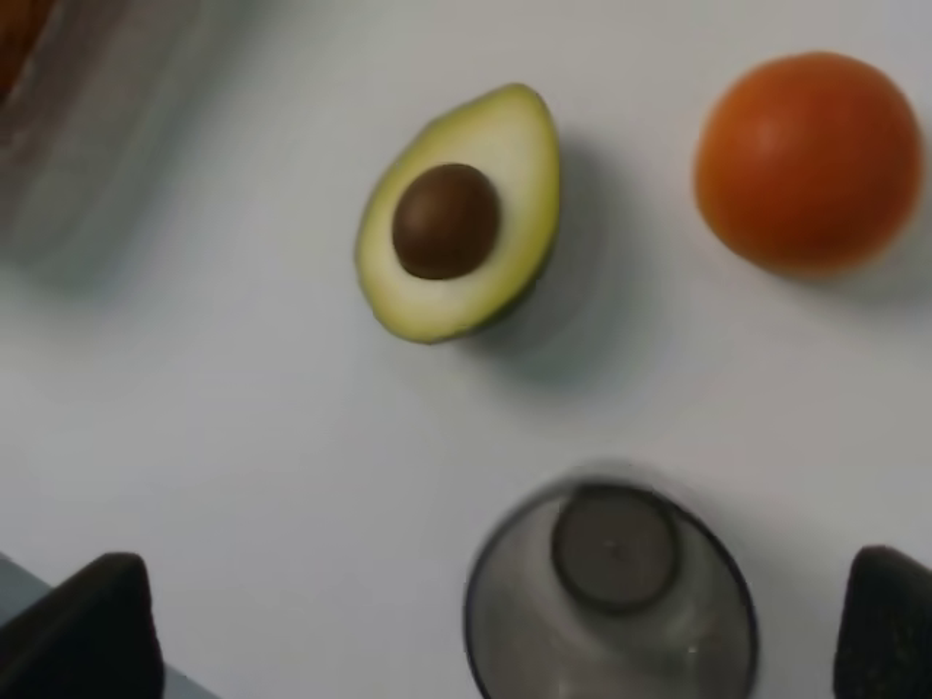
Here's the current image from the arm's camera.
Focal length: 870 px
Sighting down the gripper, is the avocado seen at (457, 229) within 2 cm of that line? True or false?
True.
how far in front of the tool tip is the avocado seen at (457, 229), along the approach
Approx. 6.5 in.
